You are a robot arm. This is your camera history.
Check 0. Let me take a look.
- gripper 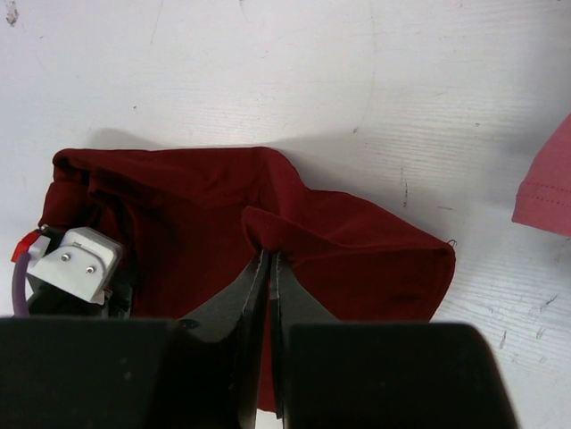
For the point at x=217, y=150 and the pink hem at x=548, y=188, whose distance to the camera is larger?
point at x=217, y=150
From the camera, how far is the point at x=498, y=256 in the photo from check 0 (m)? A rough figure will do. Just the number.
0.26
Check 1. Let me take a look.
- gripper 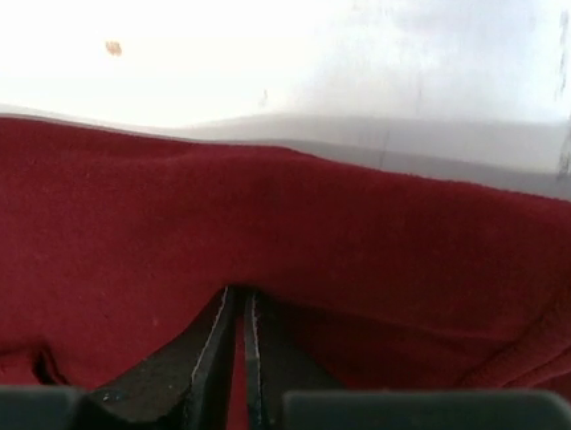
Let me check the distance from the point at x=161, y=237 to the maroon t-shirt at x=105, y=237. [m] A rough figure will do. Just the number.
0.02
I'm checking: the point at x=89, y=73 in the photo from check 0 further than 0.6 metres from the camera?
nope
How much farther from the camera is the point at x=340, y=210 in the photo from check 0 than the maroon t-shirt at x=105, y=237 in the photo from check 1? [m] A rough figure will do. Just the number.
0.15
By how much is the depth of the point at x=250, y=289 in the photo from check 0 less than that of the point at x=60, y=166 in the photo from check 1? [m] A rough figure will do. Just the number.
0.04
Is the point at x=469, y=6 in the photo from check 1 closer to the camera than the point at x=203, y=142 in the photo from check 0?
yep
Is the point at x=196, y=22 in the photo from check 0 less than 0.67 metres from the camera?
yep
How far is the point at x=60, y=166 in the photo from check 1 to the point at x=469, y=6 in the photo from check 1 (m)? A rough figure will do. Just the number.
0.11
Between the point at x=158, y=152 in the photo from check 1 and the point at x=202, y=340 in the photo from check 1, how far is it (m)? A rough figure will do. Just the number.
0.05
